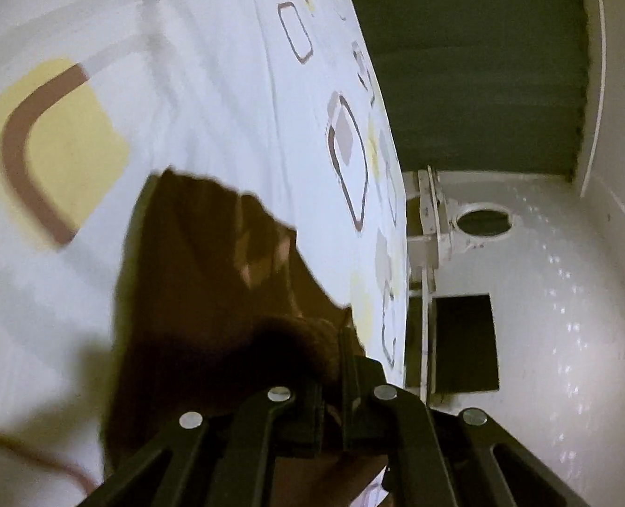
Prompt: Using depth, how far is pixel (432, 116) from the white bedsheet at pixel (189, 68)?
(a) 209cm
(b) 147cm
(c) 418cm
(d) 295cm
Response: d

Prompt: How far away from the viewer does the white bedsheet at pixel (189, 68) sit?
(a) 14cm
(b) 23cm
Response: a

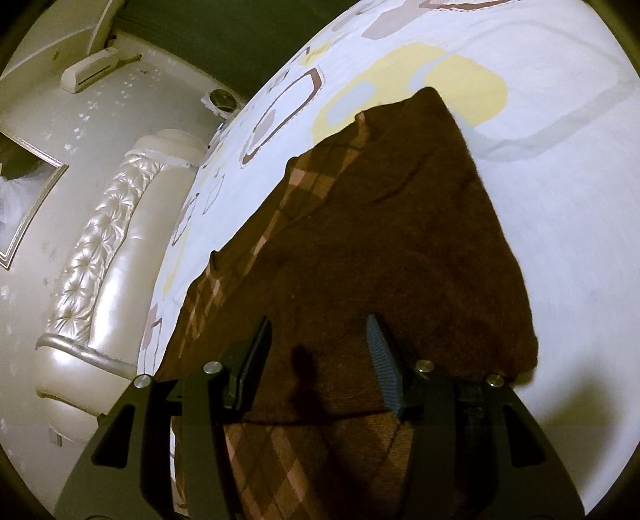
Prompt: Using depth, how far is pixel (428, 280) from pixel (201, 392)?
(a) 42cm
(b) 26cm
(c) 10cm
(d) 16cm
Response: c

Prompt: How far away from the viewer does pixel (168, 259) sit?
(a) 43cm
(b) 90cm
Response: b

